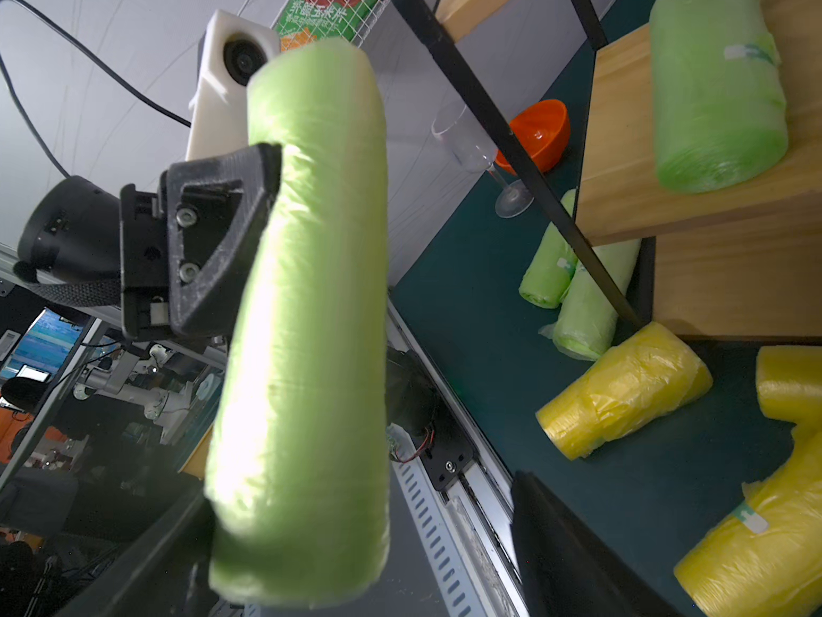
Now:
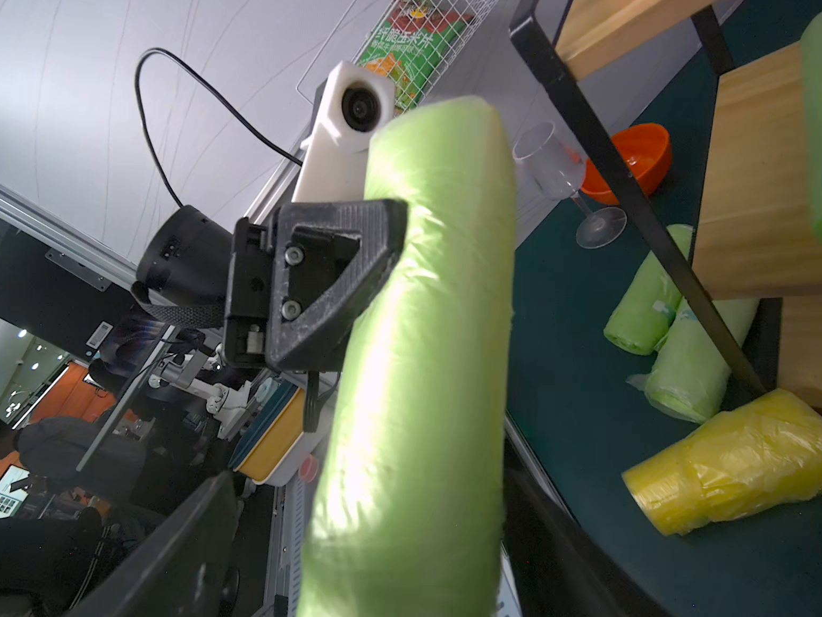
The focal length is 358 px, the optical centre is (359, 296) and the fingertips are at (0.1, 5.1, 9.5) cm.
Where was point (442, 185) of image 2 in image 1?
[310, 123]
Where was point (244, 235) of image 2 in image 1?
[133, 203]
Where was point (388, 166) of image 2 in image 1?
[262, 111]
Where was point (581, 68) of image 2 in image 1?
[456, 29]
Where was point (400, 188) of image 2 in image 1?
[273, 130]
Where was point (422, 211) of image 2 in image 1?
[292, 149]
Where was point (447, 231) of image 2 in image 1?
[316, 166]
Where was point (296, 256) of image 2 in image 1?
[189, 217]
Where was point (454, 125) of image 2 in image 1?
[320, 66]
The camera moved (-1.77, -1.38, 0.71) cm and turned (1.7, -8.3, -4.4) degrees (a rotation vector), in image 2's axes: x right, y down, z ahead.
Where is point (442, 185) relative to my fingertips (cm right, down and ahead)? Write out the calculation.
Same point in image 1: (310, 123)
Lens distortion: small
With the camera's turn undone = (310, 123) rotated by (-1.7, 8.3, 4.4) degrees = (375, 136)
Parallax in x = 375 − 442 = -67 px
Pixels from centre = 375 − 359 = 16 px
Depth = (focal length × move right − pixels from centre × move ahead) / parallax = (358 × (-1.77) − 16 × 0.71) / (-67) = (-633.66 − 11.36) / (-67) = -645.02 / (-67) = 9.6 cm
Right of the camera ≈ 2.2 cm
Down from the camera ≈ -2.8 cm
Offset = (right, down, depth) − fingertips = (2.2, -2.8, 9.6) − (0.1, 5.1, 9.5) = (2.1, -7.9, 0.1) cm
Would closing now pinch that exact spot? no
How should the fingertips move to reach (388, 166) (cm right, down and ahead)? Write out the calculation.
Same point in image 1: (262, 111)
Lens distortion: small
With the camera's turn undone = (262, 111) rotated by (-1.7, 8.3, 4.4) degrees = (330, 124)
Parallax in x = 330 − 388 = -58 px
Pixels from centre = 330 − 359 = -29 px
Depth = (focal length × move right − pixels from centre × move ahead) / parallax = (358 × (-1.77) − (-29) × 0.71) / (-58) = (-633.66 − (-20.59)) / (-58) = -613.07 / (-58) = 10.6 cm
Right of the camera ≈ 0.9 cm
Down from the camera ≈ -3.6 cm
Offset = (right, down, depth) − fingertips = (0.9, -3.6, 10.6) − (0.1, 5.1, 9.5) = (0.8, -8.7, 1.1) cm
Would closing now pinch that exact spot? no
